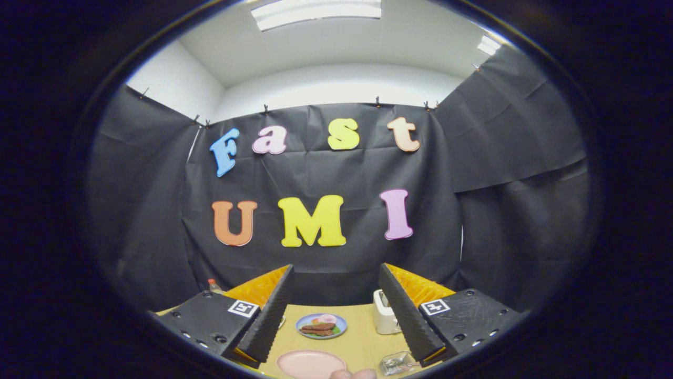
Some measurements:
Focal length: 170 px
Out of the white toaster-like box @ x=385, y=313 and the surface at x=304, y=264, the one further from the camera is the surface at x=304, y=264.
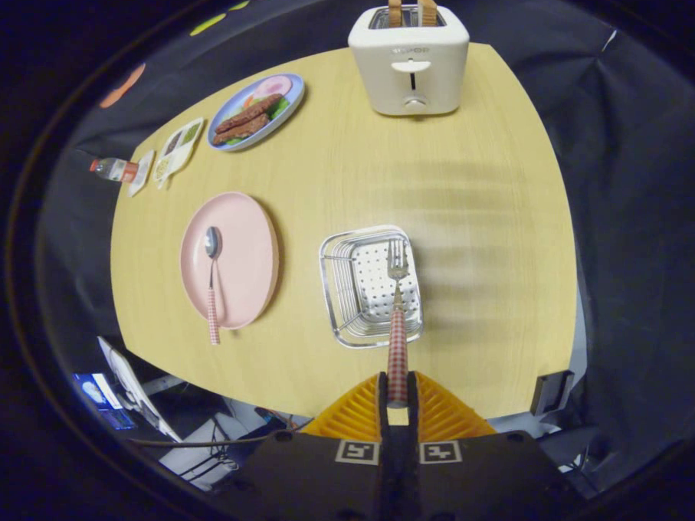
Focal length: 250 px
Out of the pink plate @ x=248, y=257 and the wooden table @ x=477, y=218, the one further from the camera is the pink plate.
